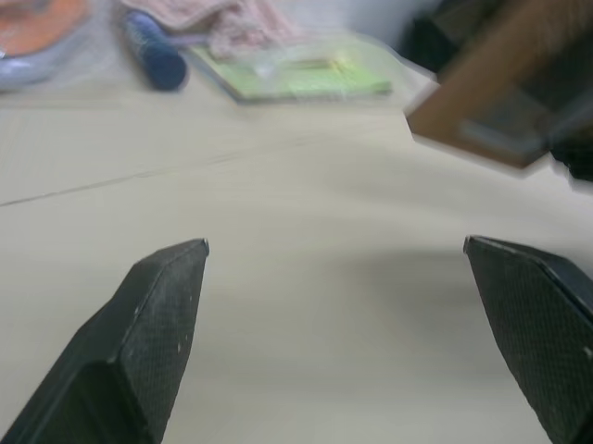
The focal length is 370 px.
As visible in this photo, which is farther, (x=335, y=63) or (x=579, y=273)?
(x=335, y=63)

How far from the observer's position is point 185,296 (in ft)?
0.274

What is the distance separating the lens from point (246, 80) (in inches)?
17.64

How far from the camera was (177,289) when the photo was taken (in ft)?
0.257

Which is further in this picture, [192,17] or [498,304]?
[192,17]

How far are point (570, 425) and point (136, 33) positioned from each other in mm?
486

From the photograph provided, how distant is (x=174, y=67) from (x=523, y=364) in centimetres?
41.7

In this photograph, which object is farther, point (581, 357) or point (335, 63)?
point (335, 63)

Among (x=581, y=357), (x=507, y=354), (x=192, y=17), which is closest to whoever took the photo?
(x=581, y=357)

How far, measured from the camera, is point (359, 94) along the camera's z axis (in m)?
0.500

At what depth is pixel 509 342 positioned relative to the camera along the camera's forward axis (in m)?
0.081

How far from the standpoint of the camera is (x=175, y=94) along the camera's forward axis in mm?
374

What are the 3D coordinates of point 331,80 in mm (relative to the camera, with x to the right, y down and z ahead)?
(47, -193, 492)

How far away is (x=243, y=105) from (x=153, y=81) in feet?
0.312

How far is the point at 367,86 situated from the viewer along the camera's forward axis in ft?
1.740

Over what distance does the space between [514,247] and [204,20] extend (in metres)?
0.531

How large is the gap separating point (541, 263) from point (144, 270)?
0.080 m

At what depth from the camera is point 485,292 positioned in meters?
0.092

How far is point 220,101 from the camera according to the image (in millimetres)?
395

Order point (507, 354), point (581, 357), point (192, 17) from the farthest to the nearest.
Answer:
point (192, 17), point (507, 354), point (581, 357)

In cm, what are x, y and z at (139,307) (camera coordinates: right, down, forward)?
(-2.7, 1.5, 6.3)

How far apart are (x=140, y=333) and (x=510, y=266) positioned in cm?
7.8

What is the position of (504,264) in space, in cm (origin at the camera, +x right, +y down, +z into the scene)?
(4.8, 0.9, 8.4)
